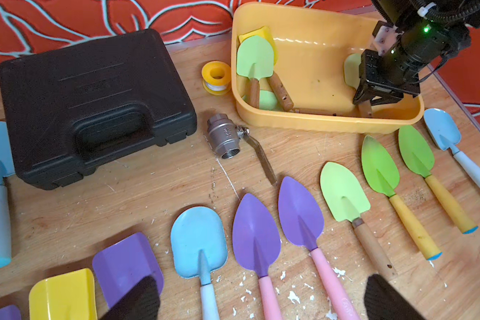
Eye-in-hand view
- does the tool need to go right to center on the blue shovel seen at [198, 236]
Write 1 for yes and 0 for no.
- 0
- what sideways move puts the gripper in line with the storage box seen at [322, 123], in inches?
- right 4.1in
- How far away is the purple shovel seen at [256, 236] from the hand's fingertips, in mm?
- 281mm
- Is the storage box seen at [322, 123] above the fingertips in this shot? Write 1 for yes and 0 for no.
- 1
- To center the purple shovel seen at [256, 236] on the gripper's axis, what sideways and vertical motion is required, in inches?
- left 0.2in and down 7.4in
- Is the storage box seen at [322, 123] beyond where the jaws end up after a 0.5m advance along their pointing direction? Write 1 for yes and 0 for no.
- 0
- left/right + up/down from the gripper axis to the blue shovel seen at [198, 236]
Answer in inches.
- left 3.4in and down 6.7in
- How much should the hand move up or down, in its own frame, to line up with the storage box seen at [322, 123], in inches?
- down 2.4in
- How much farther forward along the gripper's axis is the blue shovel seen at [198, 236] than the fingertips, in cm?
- 19.4cm
